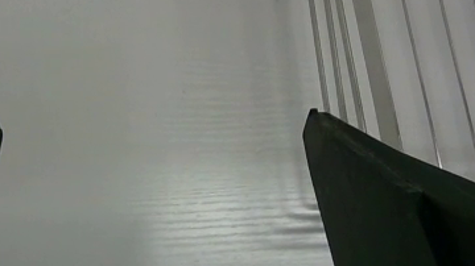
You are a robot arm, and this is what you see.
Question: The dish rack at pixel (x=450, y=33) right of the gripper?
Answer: Yes.

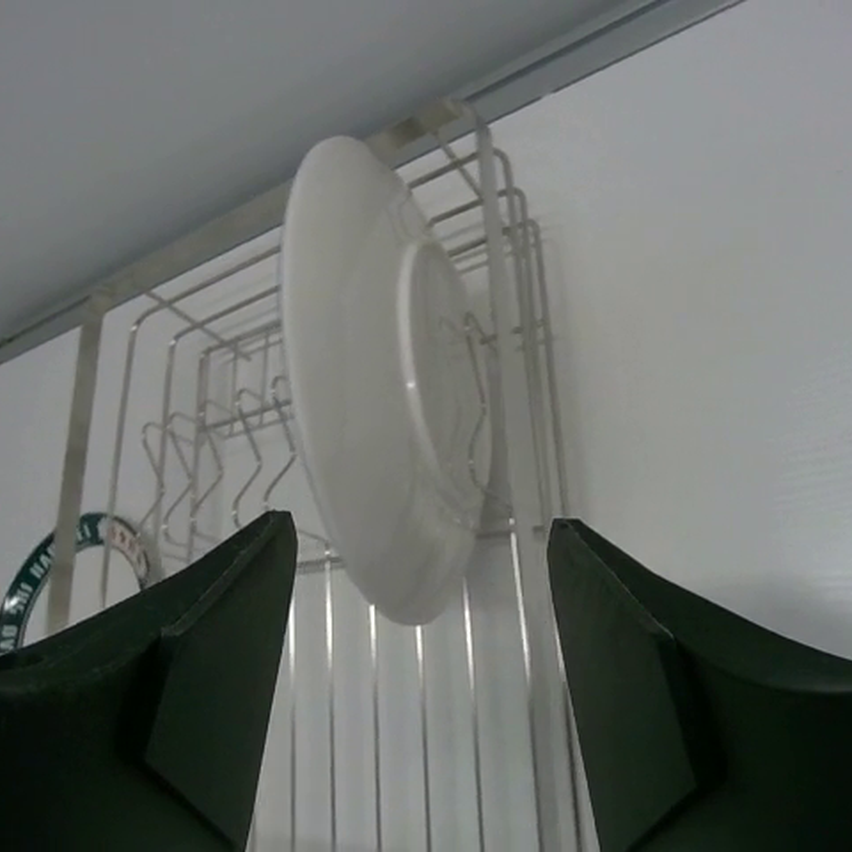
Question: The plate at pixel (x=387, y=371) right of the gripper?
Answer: No.

